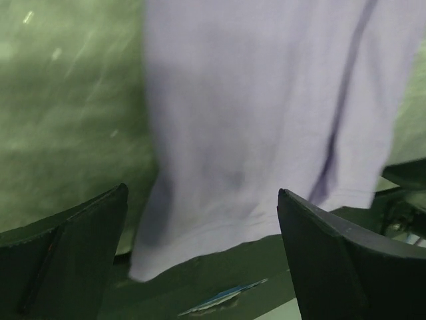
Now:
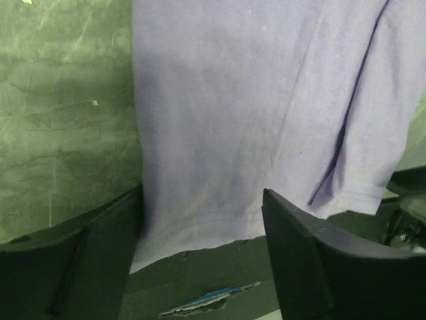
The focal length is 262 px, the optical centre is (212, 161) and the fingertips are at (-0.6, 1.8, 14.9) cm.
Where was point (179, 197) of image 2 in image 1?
[191, 206]
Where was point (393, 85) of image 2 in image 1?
[376, 91]
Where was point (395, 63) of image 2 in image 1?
[377, 71]
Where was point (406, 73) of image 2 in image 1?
[387, 78]
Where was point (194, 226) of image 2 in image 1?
[205, 232]
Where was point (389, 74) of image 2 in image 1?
[372, 81]
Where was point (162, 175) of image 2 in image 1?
[175, 186]
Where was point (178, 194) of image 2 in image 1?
[189, 203]
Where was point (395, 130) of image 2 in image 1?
[381, 130]
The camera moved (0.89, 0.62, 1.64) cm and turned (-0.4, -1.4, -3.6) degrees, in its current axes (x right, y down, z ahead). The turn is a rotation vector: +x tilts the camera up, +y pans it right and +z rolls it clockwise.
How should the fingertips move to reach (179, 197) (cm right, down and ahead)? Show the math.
Same point in image 1: (191, 206)
Lens distortion: small
With the camera's turn undone = (191, 206) rotated by (0.4, 1.4, 3.6) degrees = (195, 203)
Disparity in x = 195 - 179 = 16 px
Pixels from centre = 195 - 212 = -17 px
Depth = (focal length * move right - pixels from centre * move ahead) / disparity = (262 * 0.89 - (-17) * 1.64) / 16 = (233.18 - (-27.88)) / 16 = 261.06 / 16 = 16.3 cm
Right of the camera = (x - centre x) * depth / focal length = (179 - 212) * 16.3 / 262 = -2.1 cm
Down from the camera = (y - centre y) * depth / focal length = (197 - 161) * 16.3 / 262 = 2.2 cm
Offset = (right, down, depth) - fingertips = (-2.1, 2.2, 16.3) - (-0.6, 1.8, 14.9) = (-1.5, 0.4, 1.4) cm
Is that point where the fingertips would close? maybe
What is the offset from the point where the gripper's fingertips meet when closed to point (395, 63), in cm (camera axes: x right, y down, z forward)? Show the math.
Same point in image 1: (377, 71)
Lens distortion: small
With the camera's turn undone = (377, 71) rotated by (0.4, 1.4, 3.6) degrees = (392, 78)
Disparity in y = 78 - 63 = 15 px
Pixels from centre = 78 - 161 = -83 px
Depth = (focal length * move down - pixels from centre * move ahead) / disparity = (262 * 0.62 - (-83) * 1.64) / 15 = (162.44 - (-136.12)) / 15 = 298.56 / 15 = 19.9 cm
Right of the camera: about 14.2 cm
Down from the camera: about -7.6 cm
Offset = (right, down, depth) - fingertips = (14.2, -7.6, 19.9) - (-0.6, 1.8, 14.9) = (14.8, -9.4, 5.0) cm
Is that point where the fingertips would close? no
